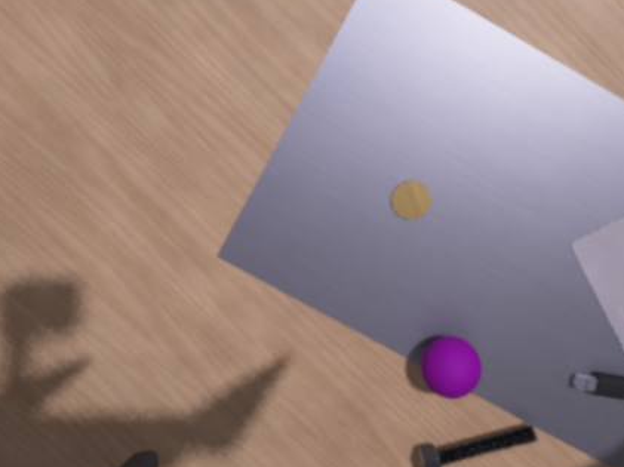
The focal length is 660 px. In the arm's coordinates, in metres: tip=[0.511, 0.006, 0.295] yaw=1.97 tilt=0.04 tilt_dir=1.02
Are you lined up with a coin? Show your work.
Coin: pixel (411, 199)
Spot straight below the gripper: (376, 196)
Offset right in the picture ~ 0.022 m
Offset up in the picture ~ -0.002 m
Picture right, in the arm's axes = (cos(yaw), sin(yaw)) = (cos(1.97), sin(1.97)) = (-0.389, 0.921)
Picture up, in the arm's axes = (-sin(yaw), cos(yaw)) = (-0.921, -0.389)
Move = offset right * picture right + offset up * picture up = 0.022 * (-0.389, 0.921) + (-0.002) * (-0.921, -0.389) = (-0.007, 0.021) m
Goal = tip + move = (0.511, 0.006) + (-0.007, 0.021) = (0.504, 0.027) m
Length of the move = sqrt((-0.007)**2 + 0.021**2) = 0.022 m
Lined up (within 0.02 m)? 0.022 >= 0.02, so no
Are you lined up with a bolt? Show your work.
Bolt: pixel (473, 449)
Spot straight below the gripper: (376, 196)
Offset right in the picture ~ 0.060 m
Offset up in the picture ~ -0.165 m
Picture right, in the arm's axes = (cos(yaw), sin(yaw)) = (cos(1.97), sin(1.97)) = (-0.389, 0.921)
Picture up, in the arm's axes = (-sin(yaw), cos(yaw)) = (-0.921, -0.389)
Move = offset right * picture right + offset up * picture up = 0.060 * (-0.389, 0.921) + (-0.165) * (-0.921, -0.389) = (0.129, 0.119) m
Goal = tip + move = (0.511, 0.006) + (0.129, 0.119) = (0.640, 0.125) m
Length of the move = sqrt(0.129**2 + 0.119**2) = 0.176 m
Lined up (within 0.02 m)? 0.176 >= 0.02, so no
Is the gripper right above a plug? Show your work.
Plug: pixel (606, 384)
Spot straight below the gripper: (376, 196)
Offset right in the picture ~ 0.146 m
Offset up in the picture ~ -0.123 m
Picture right, in the arm's axes = (cos(yaw), sin(yaw)) = (cos(1.97), sin(1.97)) = (-0.389, 0.921)
Picture up, in the arm's axes = (-sin(yaw), cos(yaw)) = (-0.921, -0.389)
Move = offset right * picture right + offset up * picture up = 0.146 * (-0.389, 0.921) + (-0.123) * (-0.921, -0.389) = (0.056, 0.182) m
Goal = tip + move = (0.511, 0.006) + (0.056, 0.182) = (0.567, 0.188) m
Length of the move = sqrt(0.056**2 + 0.182**2) = 0.190 m
Lined up (within 0.02 m)? 0.190 >= 0.02, so no
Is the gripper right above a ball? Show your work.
Ball: pixel (451, 366)
Spot straight below the gripper: (376, 196)
Offset right in the picture ~ 0.043 m
Offset up in the picture ~ -0.097 m
Picture right, in the arm's axes = (cos(yaw), sin(yaw)) = (cos(1.97), sin(1.97)) = (-0.389, 0.921)
Picture up, in the arm's axes = (-sin(yaw), cos(yaw)) = (-0.921, -0.389)
Move = offset right * picture right + offset up * picture up = 0.043 * (-0.389, 0.921) + (-0.097) * (-0.921, -0.389) = (0.073, 0.077) m
Goal = tip + move = (0.511, 0.006) + (0.073, 0.077) = (0.584, 0.083) m
Length of the move = sqrt(0.073**2 + 0.077**2) = 0.106 m
Lined up (within 0.02 m)? 0.106 >= 0.02, so no
